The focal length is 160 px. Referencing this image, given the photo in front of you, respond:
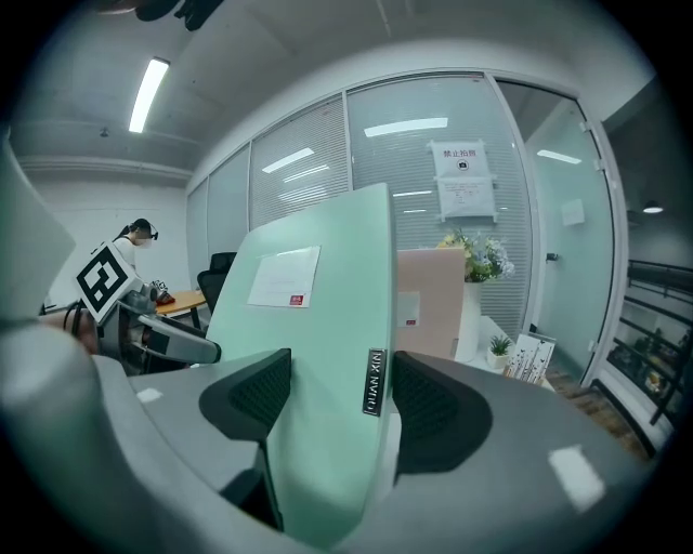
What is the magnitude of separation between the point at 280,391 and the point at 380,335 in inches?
2.54

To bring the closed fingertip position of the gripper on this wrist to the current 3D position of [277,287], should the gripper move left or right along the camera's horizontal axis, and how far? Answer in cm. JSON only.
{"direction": "left", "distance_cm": 4.4}

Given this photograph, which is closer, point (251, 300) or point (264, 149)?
point (251, 300)

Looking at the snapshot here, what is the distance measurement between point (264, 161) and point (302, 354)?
175.0cm

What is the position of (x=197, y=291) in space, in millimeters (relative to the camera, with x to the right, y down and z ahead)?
(-1524, 206, 1360)

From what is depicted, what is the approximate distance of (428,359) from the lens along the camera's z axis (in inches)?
2.67

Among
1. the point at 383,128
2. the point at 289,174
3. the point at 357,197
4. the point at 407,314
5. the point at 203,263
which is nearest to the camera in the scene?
the point at 357,197

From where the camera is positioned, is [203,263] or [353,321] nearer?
[353,321]

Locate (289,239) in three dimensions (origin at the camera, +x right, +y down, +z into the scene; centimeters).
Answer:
(-4.6, -2.7, 13.2)

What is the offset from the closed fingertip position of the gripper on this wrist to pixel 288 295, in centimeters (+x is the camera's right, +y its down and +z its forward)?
(-3.3, -3.6, 0.6)

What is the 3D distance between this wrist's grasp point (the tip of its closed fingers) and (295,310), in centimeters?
3.8

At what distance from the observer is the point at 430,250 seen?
218mm

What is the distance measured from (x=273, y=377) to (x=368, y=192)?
0.139m

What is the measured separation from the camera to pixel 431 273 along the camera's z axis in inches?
8.70

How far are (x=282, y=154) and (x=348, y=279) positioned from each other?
1577 millimetres

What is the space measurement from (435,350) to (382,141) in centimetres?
113.8

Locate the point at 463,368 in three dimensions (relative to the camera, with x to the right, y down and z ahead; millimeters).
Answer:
(51, 41, 55)

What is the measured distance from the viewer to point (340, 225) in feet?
0.381

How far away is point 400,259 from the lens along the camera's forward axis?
23.1 cm

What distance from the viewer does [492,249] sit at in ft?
0.995

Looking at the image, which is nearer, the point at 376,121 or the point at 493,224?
the point at 493,224

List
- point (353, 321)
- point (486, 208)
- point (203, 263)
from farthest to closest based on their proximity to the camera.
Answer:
point (203, 263) > point (486, 208) > point (353, 321)

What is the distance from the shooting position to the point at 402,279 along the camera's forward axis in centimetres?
23.4

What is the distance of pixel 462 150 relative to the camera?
2.203 feet

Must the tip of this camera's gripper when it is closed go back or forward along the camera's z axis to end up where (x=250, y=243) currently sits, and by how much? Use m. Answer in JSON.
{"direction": "forward", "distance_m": 0.051}

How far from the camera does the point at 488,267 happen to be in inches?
11.85

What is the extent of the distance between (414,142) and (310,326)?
1.143 meters
